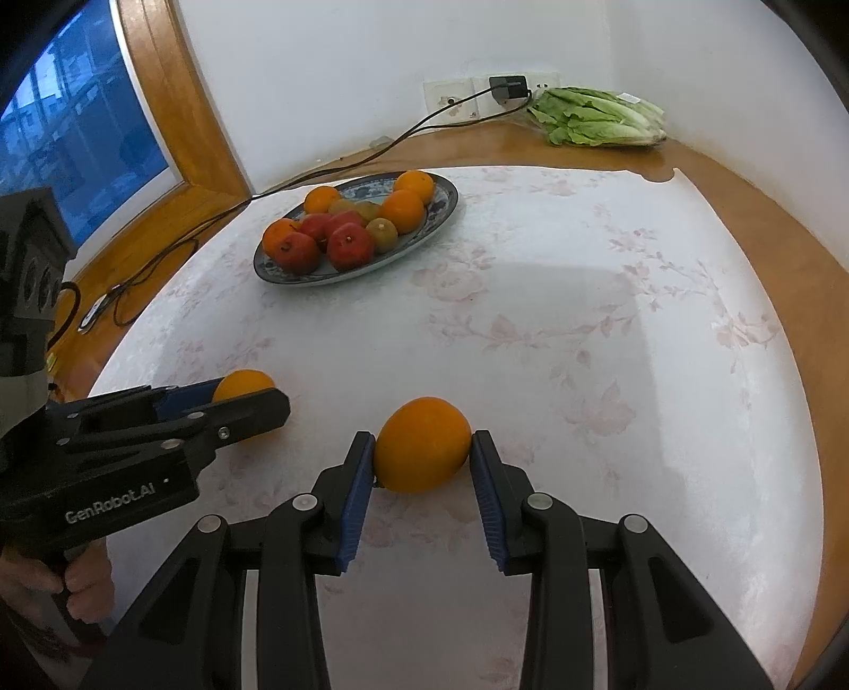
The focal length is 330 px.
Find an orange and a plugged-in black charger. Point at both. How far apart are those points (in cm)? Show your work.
Orange: pixel (425, 441), depth ≈ 10.9 cm
Plugged-in black charger: pixel (505, 87), depth ≈ 37.5 cm
Difference in the image plane ≈ 47.2 cm
Depth difference = 37.5 - 10.9 = 26.6 cm
Distance = √(difference in the image plane² + depth difference²) = √(47.2² + 26.6²) = 54.2 cm
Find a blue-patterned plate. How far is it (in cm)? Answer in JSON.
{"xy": [372, 188], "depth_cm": 29.7}
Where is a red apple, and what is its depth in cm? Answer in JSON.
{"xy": [349, 245], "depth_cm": 18.6}
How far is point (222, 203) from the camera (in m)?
0.44
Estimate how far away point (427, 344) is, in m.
0.17
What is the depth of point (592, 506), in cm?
10.3
